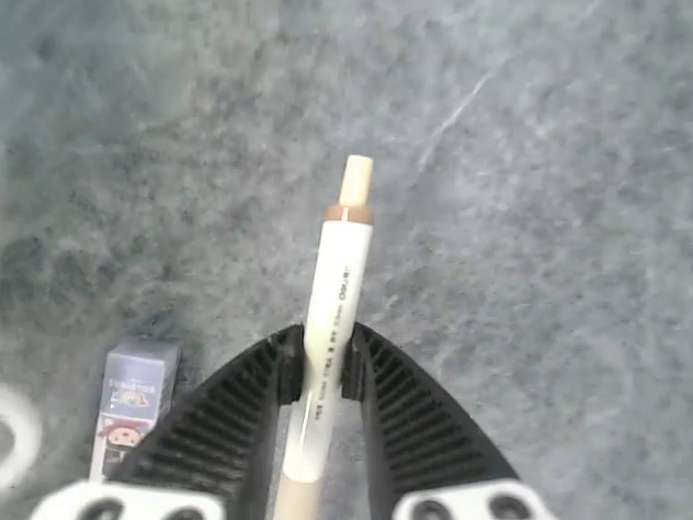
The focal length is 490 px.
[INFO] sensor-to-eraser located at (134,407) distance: 14.2 cm
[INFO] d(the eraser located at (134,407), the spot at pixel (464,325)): 9.9 cm
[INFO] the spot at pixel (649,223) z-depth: 14.8 cm
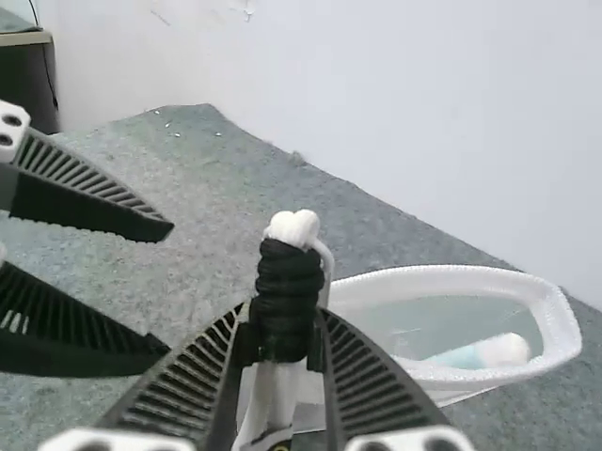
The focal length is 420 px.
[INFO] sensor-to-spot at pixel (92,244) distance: 42.2 cm
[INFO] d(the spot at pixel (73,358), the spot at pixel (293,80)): 57.2 cm
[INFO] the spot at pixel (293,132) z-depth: 65.3 cm
